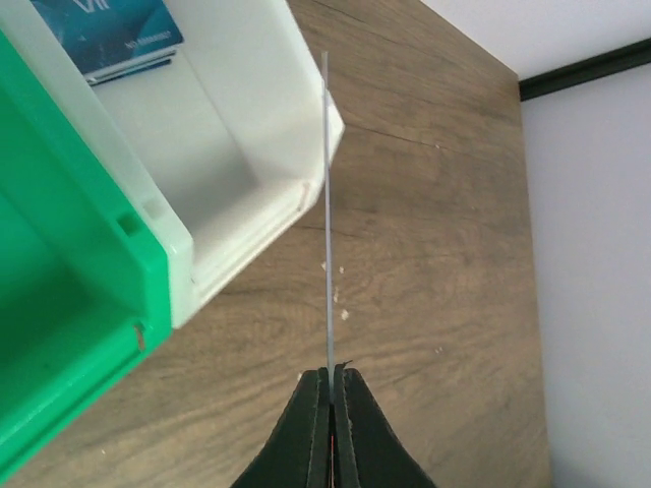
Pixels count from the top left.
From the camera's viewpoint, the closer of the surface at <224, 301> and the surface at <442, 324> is the surface at <224, 301>.
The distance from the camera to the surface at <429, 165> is 17.2 in.
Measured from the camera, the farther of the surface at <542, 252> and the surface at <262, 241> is the surface at <542, 252>.
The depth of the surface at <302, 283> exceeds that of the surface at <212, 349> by 2.2 in.
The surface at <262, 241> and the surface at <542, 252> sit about 25.1 in from each other.
